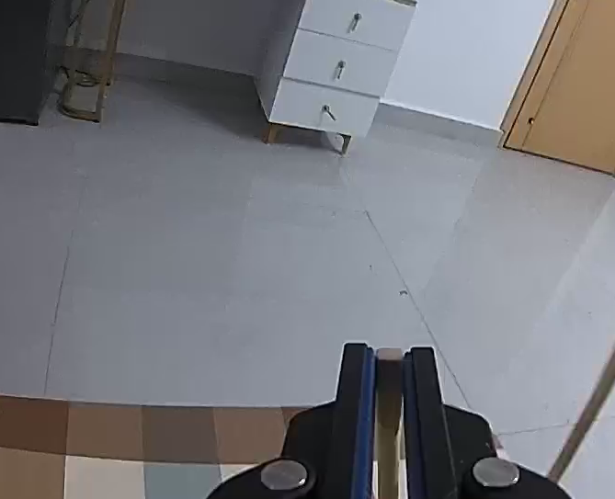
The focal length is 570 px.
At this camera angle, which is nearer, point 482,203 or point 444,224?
point 444,224

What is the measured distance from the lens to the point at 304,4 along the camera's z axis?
4.836 ft

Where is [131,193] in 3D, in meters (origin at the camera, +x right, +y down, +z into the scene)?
(-0.429, -0.132, 1.332)

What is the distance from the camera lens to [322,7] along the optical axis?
1488mm

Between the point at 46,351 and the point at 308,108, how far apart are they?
3.597 feet

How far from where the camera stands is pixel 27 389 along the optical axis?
80.3 cm

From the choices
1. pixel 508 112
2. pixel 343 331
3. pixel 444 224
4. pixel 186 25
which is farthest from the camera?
pixel 508 112

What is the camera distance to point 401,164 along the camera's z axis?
195.5 centimetres

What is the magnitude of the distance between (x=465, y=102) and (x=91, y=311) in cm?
186.5

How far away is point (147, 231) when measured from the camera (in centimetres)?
122.9

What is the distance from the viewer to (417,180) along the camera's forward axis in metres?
1.871

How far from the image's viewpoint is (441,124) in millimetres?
2340

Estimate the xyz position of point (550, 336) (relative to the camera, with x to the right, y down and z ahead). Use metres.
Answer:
(0.603, 0.225, 1.320)

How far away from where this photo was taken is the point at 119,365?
2.980ft

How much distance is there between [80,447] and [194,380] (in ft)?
1.764

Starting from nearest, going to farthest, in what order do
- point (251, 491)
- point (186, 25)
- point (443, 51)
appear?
point (251, 491)
point (186, 25)
point (443, 51)

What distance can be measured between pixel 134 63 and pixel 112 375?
1367 mm

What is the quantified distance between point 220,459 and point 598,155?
2819 mm

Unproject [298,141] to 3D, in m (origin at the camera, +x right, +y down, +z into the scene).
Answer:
(-0.034, -0.356, 1.852)

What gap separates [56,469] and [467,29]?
2.182 meters

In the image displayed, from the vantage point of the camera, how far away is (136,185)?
1.372m

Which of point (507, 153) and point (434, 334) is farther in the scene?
point (507, 153)

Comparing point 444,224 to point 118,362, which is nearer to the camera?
point 118,362
